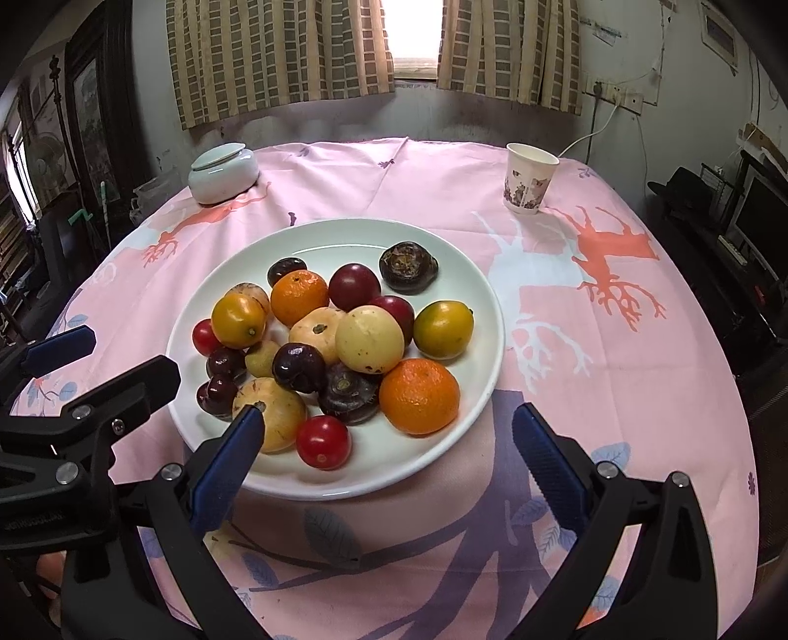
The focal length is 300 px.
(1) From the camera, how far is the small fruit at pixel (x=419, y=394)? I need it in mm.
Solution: Roughly 154 mm.
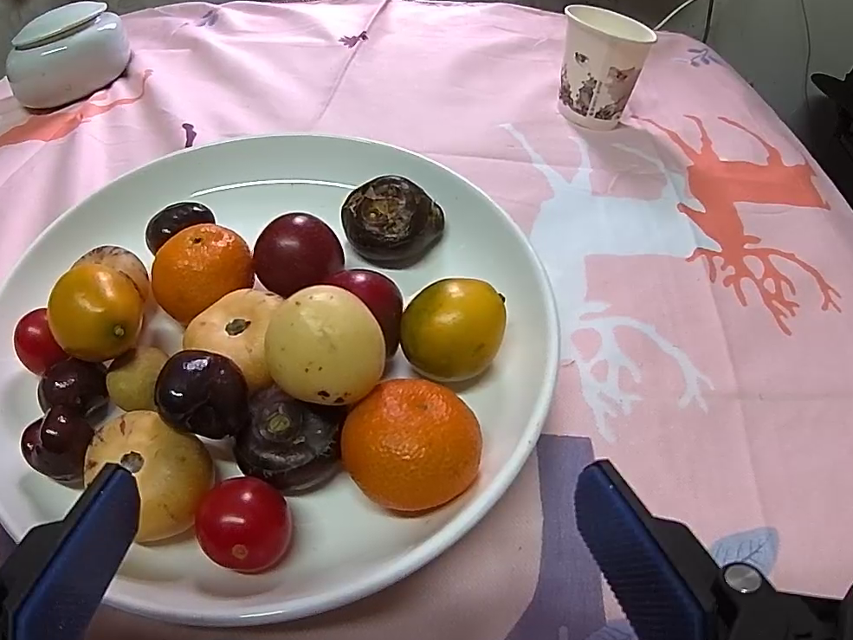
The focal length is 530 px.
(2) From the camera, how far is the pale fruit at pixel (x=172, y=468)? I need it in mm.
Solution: Roughly 157 mm.
